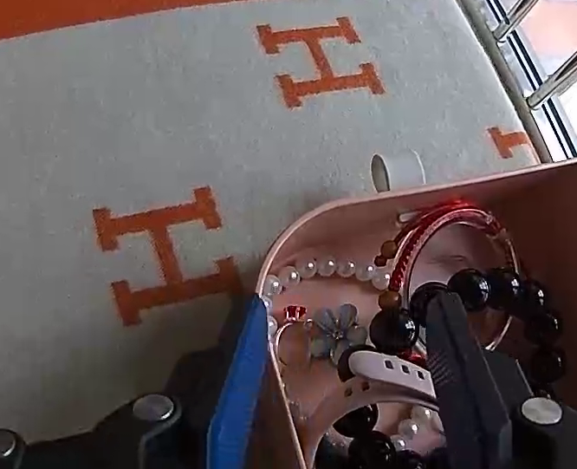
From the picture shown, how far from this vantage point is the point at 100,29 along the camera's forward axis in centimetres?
21.0

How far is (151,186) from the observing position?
0.20m

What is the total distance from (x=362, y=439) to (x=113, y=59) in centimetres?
17.4

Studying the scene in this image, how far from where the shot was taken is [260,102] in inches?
8.40

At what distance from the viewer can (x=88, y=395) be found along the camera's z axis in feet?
0.56

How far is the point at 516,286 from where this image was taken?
0.568 ft

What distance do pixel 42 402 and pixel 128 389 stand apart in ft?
0.10

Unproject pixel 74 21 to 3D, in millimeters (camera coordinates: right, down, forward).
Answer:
(-97, -91, 209)

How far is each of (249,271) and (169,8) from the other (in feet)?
0.40

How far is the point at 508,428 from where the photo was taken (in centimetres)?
7.5

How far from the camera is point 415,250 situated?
173 mm

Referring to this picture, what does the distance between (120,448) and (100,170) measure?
138mm

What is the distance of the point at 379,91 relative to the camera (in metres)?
0.23

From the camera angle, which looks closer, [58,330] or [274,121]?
[58,330]

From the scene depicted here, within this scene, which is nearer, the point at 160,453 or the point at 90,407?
the point at 160,453

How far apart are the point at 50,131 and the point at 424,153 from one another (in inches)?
6.13

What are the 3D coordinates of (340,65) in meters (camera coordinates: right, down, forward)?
(0.022, -0.074, 0.227)

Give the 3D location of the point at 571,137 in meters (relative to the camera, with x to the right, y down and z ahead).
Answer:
(0.382, -0.126, 0.641)

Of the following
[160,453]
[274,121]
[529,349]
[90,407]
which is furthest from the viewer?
[274,121]

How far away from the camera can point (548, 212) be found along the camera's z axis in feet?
0.62

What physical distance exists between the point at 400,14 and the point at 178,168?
135 millimetres

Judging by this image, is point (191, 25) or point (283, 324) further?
point (191, 25)

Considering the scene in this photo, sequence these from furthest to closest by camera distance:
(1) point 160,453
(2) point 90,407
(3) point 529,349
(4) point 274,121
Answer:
1. (4) point 274,121
2. (3) point 529,349
3. (2) point 90,407
4. (1) point 160,453
